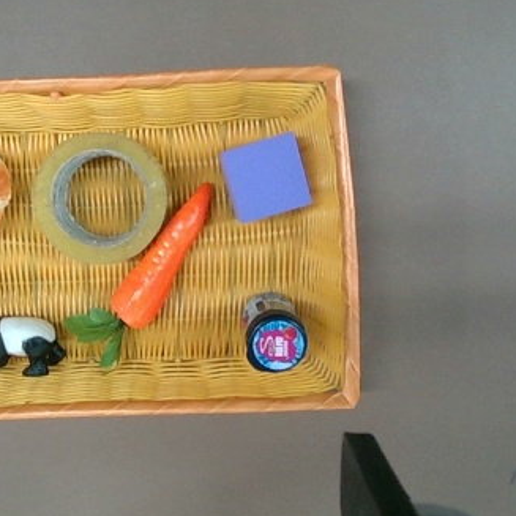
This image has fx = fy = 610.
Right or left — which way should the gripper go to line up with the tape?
left

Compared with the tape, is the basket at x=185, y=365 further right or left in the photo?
right

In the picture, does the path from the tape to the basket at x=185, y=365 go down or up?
down

